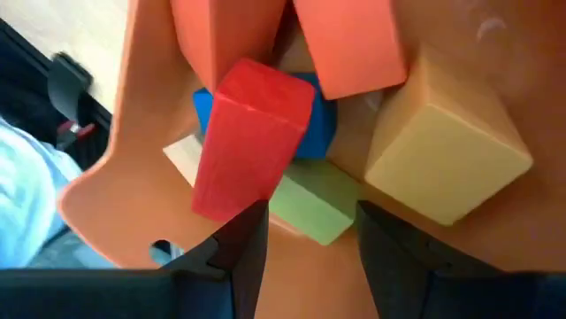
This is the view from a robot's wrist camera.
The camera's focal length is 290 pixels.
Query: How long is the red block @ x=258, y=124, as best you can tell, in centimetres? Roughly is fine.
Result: Approx. 6 centimetres
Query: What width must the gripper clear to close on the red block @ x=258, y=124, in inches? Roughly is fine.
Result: Approx. 1 inch
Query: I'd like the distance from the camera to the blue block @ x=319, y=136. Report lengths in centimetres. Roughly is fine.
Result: Approx. 12 centimetres
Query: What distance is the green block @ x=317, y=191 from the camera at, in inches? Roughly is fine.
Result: Approx. 5 inches
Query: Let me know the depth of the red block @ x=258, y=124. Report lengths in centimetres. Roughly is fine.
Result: Approx. 9 centimetres
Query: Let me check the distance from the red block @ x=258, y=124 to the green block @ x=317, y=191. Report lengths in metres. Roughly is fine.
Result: Approx. 0.05 metres
